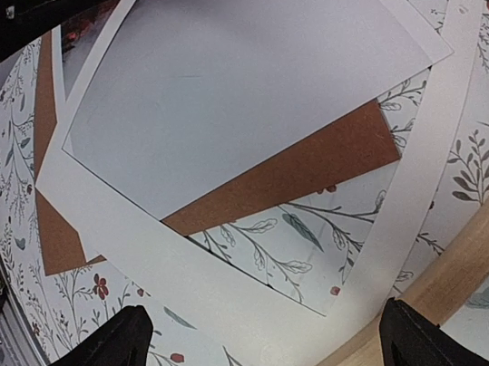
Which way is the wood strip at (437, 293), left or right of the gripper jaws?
Right
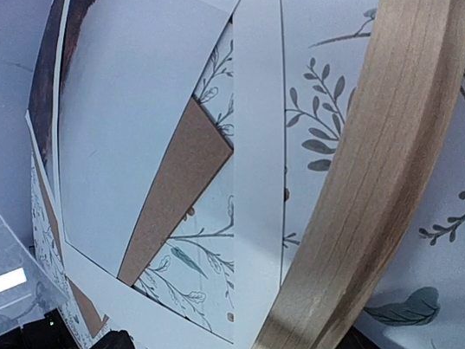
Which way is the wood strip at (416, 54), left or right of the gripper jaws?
Right
